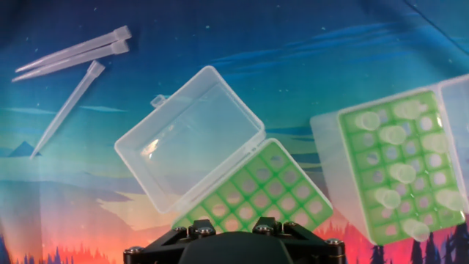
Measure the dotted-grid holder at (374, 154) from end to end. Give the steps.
True size: about 10.7 cm
Opposite edges: (385, 103), (415, 219)
Size in the image = sqrt((415 - 385)^2 + (219 - 103)^2) = 120 px
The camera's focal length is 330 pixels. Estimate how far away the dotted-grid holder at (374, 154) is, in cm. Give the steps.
Depth = focal length * true size / size in the image = 330 * 10.7 / 120 = 29.4 cm
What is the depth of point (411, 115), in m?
0.287
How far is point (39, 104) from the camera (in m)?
0.419
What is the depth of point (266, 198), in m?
0.294
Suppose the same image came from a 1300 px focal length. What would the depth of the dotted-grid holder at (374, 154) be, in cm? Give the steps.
Depth = focal length * true size / size in the image = 1300 * 10.7 / 120 = 115.9 cm
